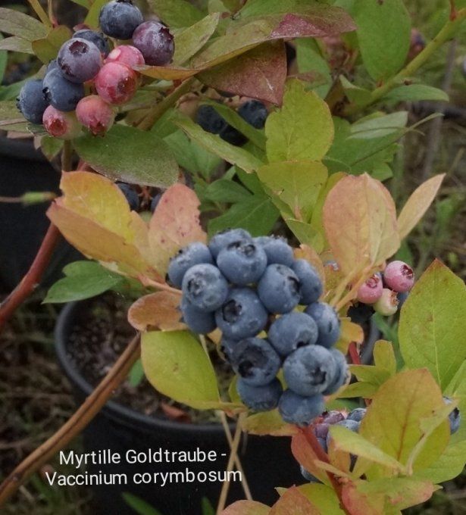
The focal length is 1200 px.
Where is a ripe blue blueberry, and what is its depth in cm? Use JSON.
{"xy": [309, 370], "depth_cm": 35.4}
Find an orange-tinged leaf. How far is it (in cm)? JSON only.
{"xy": [360, 224], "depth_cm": 39.5}
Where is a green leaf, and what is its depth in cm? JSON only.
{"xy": [405, 419], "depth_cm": 38.7}
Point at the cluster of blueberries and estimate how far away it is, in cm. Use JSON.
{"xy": [256, 307], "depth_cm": 35.3}
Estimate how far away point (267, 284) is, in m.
0.353
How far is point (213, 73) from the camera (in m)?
0.478
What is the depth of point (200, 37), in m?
0.468
